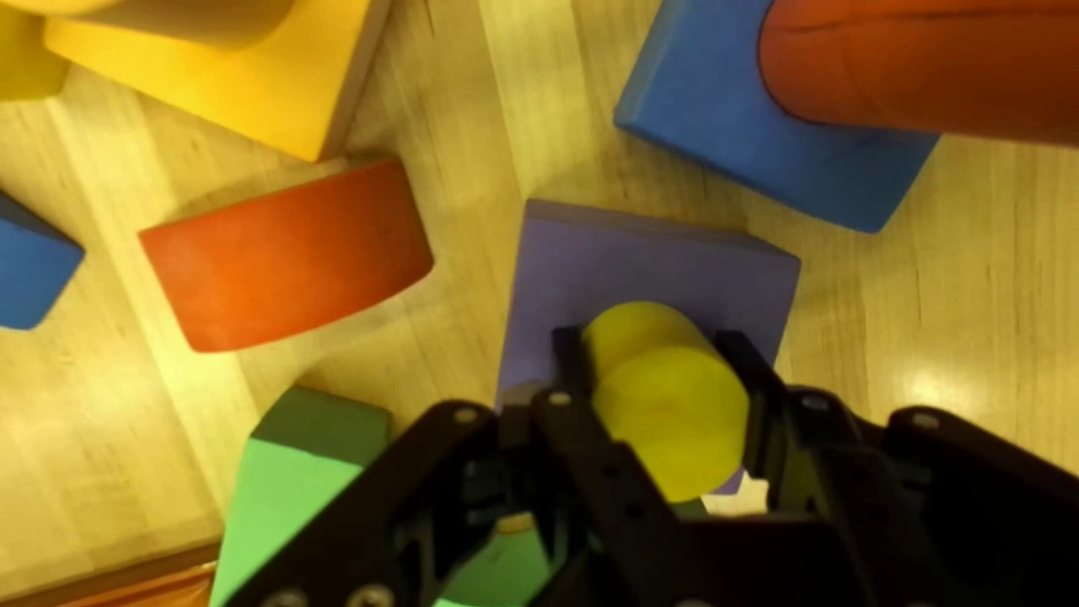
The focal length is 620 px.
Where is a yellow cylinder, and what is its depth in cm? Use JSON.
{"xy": [668, 397], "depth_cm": 14.2}
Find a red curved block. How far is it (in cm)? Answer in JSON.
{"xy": [275, 264], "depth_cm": 16.1}
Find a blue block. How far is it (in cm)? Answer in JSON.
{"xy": [837, 171], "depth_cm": 16.2}
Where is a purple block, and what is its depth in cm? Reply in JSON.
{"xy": [601, 258], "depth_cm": 16.7}
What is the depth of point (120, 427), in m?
0.217
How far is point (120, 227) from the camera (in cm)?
19.7
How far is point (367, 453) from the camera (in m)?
0.189
